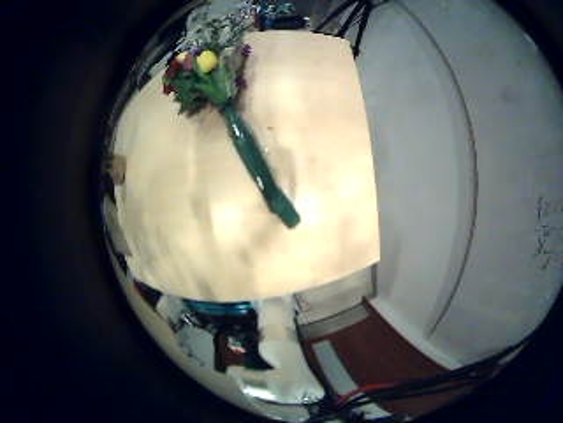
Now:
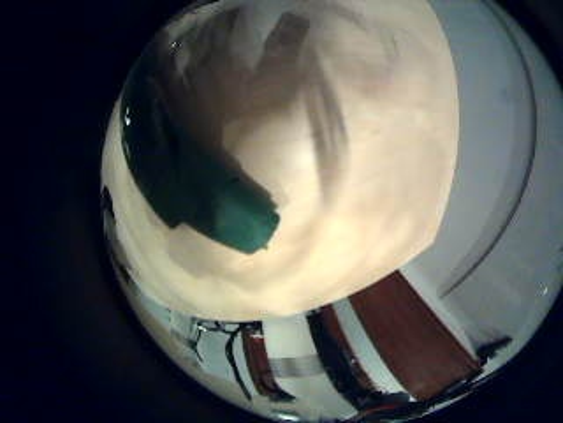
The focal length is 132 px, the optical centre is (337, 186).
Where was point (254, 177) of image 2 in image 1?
[294, 204]
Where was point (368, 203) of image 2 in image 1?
[329, 219]
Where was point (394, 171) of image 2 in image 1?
[340, 208]
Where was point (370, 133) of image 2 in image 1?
[329, 195]
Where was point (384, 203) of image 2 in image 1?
[336, 220]
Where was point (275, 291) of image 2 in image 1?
[283, 262]
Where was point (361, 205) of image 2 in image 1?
[327, 219]
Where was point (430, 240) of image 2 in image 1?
[378, 255]
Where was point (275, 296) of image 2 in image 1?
[281, 268]
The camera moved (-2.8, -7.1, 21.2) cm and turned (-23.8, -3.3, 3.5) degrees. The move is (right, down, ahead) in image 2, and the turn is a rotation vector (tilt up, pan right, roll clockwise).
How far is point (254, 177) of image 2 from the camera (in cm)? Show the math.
Same point in image 1: (294, 204)
Lens distortion: too large to triangulate
Estimated depth ≈ 7.7 cm
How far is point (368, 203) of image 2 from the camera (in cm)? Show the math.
Same point in image 1: (329, 219)
Lens distortion: small
Without the rotation = (329, 219) rotated by (23.8, 3.3, -3.5) degrees = (337, 163)
Shift in y = 163 - 203 = -40 px
Pixels from centre = 163 - 186 = -23 px
Depth = (focal length · move down - pixels from centre · move ahead) / shift = (132 · (-7.1) - (-23) · 21.2) / (-40) = (-937.2 - (-487.6)) / (-40) = -449.6 / (-40) = 11.2 cm
